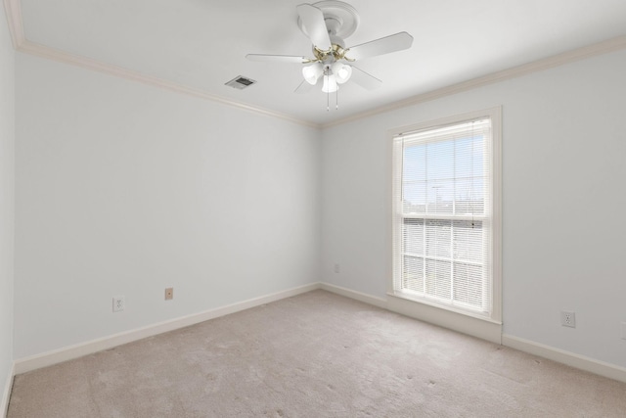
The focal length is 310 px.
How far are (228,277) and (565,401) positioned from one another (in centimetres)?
300

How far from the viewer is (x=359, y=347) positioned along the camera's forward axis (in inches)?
107

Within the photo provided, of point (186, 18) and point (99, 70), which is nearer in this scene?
point (186, 18)

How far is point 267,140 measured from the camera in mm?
3885

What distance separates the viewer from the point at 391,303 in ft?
11.8

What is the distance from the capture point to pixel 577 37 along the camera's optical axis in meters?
2.18

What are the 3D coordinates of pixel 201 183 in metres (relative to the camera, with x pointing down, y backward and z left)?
(-0.27, -3.27, 1.16)

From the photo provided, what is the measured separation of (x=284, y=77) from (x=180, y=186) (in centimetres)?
146

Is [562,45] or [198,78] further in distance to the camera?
[198,78]

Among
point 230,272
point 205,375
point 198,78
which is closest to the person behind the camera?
point 205,375

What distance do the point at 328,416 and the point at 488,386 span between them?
115 cm

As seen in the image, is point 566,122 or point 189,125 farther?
point 189,125

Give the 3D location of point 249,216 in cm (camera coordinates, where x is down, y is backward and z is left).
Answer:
(9, -371, 75)

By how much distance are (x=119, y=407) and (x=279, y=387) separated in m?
0.98

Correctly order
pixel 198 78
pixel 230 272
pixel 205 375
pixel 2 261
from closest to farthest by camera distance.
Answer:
pixel 2 261 → pixel 205 375 → pixel 198 78 → pixel 230 272

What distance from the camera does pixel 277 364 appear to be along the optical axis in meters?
2.42

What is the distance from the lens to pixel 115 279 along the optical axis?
2705 millimetres

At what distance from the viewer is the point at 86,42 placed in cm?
225

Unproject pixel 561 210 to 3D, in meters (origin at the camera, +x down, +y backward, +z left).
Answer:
(0.02, -2.45, -1.95)

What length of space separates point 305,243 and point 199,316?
167cm

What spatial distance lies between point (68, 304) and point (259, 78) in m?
2.46

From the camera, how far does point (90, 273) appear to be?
257cm

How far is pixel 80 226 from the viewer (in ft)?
8.27
